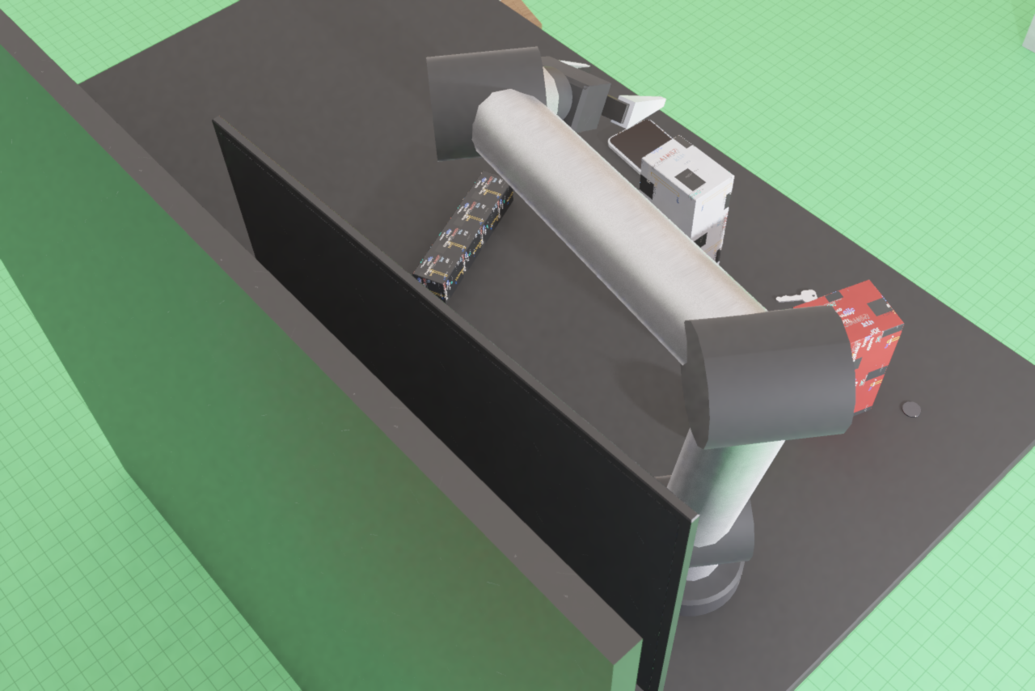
closer: the coin at (911, 409) or the spot at pixel (707, 552): the spot at pixel (707, 552)
Distance (the coin at (911, 409), the key at (802, 297)): 0.20 m
the key at (802, 297) distance from lens: 1.44 m
the spot at pixel (368, 652) depth from viewpoint: 1.17 m
the spot at pixel (754, 404) to the box at (464, 235) straight line: 0.75 m
depth of the box at (464, 235): 1.47 m
the spot at pixel (441, 259) range from camera: 1.45 m
viewer distance to the spot at pixel (914, 410): 1.34 m
